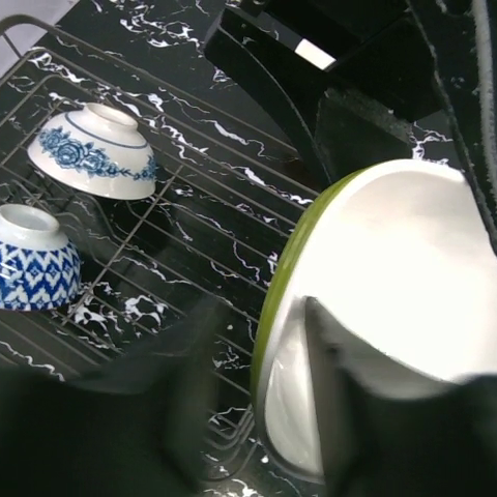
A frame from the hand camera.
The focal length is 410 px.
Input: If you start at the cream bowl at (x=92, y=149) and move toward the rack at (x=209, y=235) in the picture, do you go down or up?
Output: down
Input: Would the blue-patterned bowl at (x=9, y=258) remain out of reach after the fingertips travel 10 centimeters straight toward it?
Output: yes
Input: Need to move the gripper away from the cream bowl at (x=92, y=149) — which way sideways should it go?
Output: right
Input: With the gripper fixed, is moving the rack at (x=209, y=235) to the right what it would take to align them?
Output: yes
